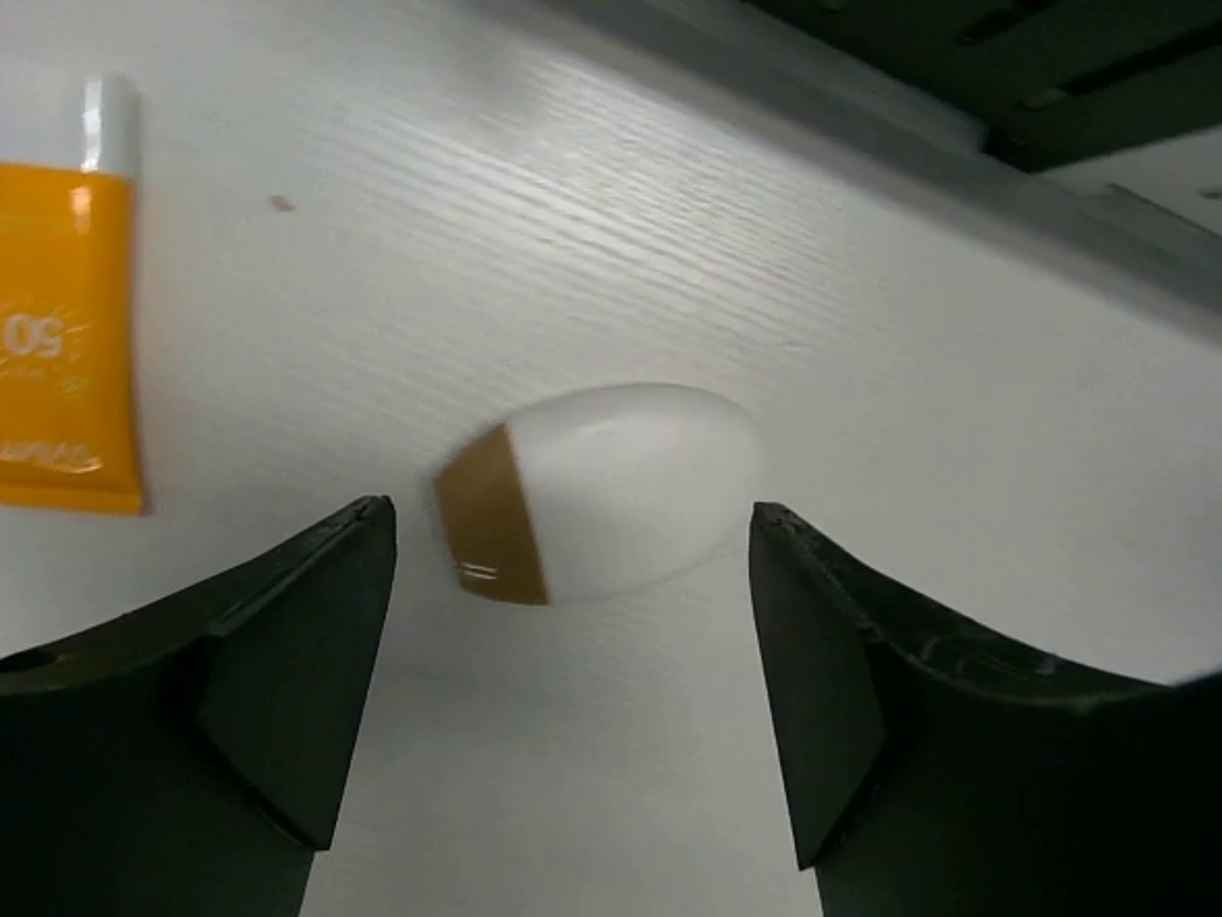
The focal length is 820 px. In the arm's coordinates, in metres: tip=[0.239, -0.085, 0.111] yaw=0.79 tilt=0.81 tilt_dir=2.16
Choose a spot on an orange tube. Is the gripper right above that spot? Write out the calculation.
Orange tube: at (57, 445)
Going straight down, the gripper lands at: (519, 462)
Offset right in the picture ≈ -0.122 m
Offset up in the picture ≈ 0.005 m
Picture right, in the arm's axes = (cos(yaw), sin(yaw)) = (cos(0.79), sin(0.79)) = (0.704, 0.710)
Picture up, in the arm's axes = (-sin(yaw), cos(yaw)) = (-0.710, 0.704)
Move = offset right * picture right + offset up * picture up = -0.122 * (0.704, 0.710) + 0.005 * (-0.710, 0.704) = (-0.089, -0.083) m
Target = tip + move = (0.239, -0.085) + (-0.089, -0.083) = (0.150, -0.168) m
Length of the move = sqrt((-0.089)^2 + (-0.083)^2) = 0.122 m
Lined up (within 0.02 m)? 0.122 >= 0.02, so no
